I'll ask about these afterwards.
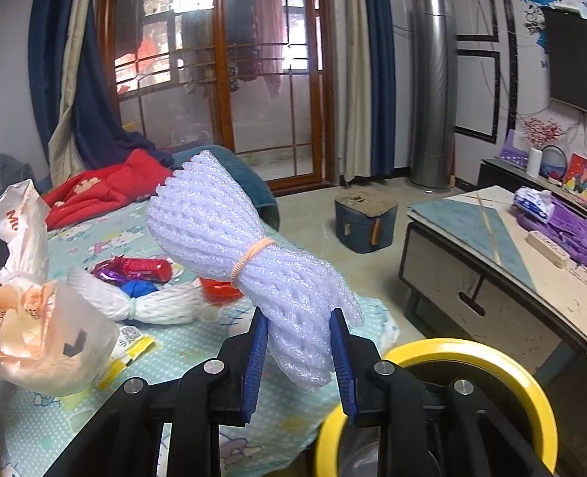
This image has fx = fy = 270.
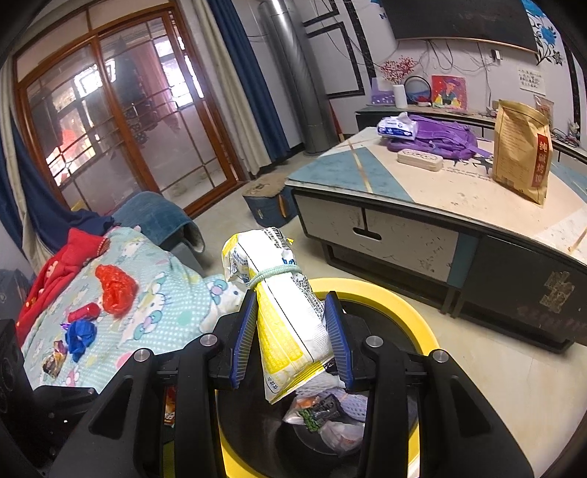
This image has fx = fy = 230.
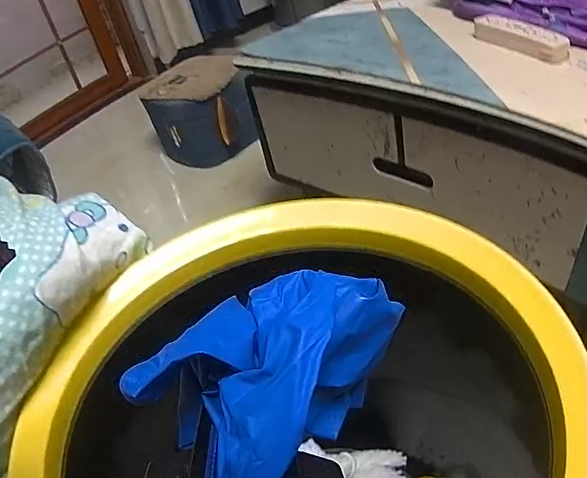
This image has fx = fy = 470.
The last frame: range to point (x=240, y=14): 2.1 m
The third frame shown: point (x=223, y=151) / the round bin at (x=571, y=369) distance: 1.2 m
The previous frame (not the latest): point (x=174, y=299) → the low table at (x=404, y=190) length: 0.6 m
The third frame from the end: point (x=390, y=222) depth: 1.3 m
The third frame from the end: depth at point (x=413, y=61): 1.8 m
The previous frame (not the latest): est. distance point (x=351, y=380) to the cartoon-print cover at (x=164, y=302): 0.3 m
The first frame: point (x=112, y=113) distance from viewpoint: 1.2 m
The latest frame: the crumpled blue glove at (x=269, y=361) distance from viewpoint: 0.1 m
